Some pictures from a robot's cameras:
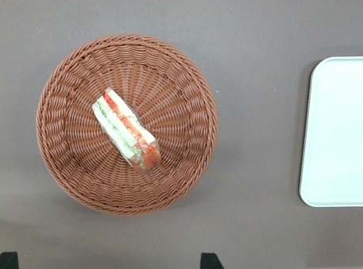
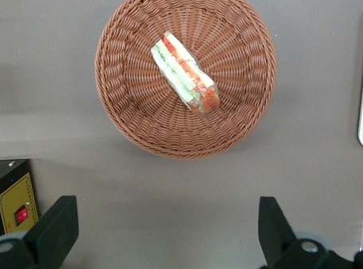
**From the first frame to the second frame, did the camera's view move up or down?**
down

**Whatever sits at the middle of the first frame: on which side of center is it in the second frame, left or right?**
right

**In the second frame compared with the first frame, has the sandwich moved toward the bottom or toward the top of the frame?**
toward the top

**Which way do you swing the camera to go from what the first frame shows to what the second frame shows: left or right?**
left

